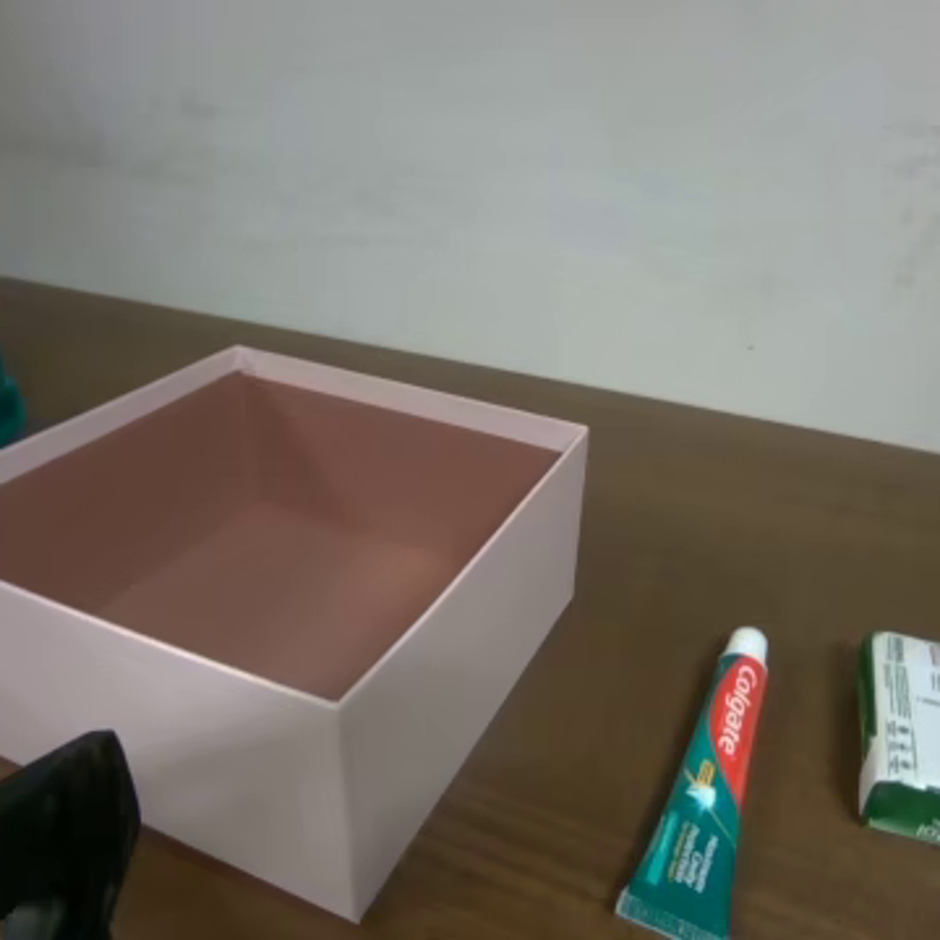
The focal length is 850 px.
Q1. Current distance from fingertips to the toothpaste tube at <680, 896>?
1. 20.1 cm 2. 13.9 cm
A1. 1

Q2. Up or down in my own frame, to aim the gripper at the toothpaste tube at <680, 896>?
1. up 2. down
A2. 2

